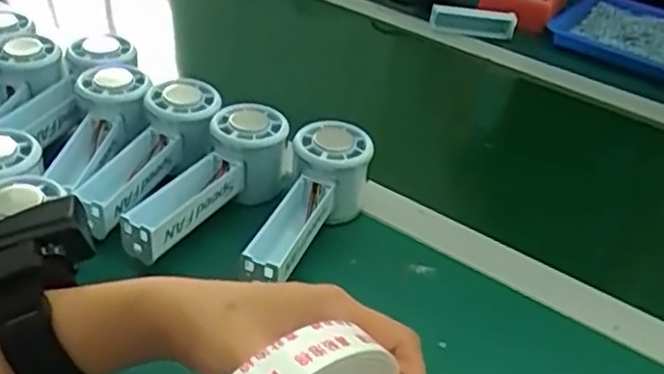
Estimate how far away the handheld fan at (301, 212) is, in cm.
47.1
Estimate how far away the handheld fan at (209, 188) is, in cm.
48.1
